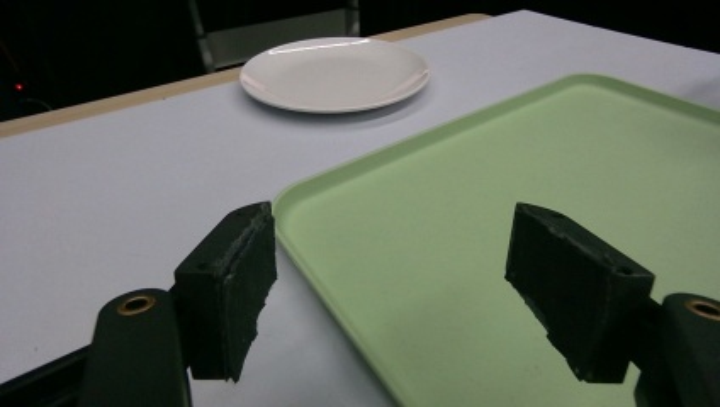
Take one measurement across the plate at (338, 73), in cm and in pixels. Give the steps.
Actual span ≈ 20.1 cm
Edges: (240, 75), (428, 75)
Apparent span = 428 − 240 = 188 px
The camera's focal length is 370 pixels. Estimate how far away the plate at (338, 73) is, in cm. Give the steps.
Distance from the camera = focal length × actual span / apparent span = 370 × 20.1 / 188 = 39.6 cm
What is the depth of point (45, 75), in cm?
118.8
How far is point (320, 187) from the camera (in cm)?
25.6
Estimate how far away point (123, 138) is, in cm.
32.6
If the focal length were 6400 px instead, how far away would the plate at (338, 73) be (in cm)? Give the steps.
Distance from the camera = focal length × actual span / apparent span = 6400 × 20.1 / 188 = 684.3 cm
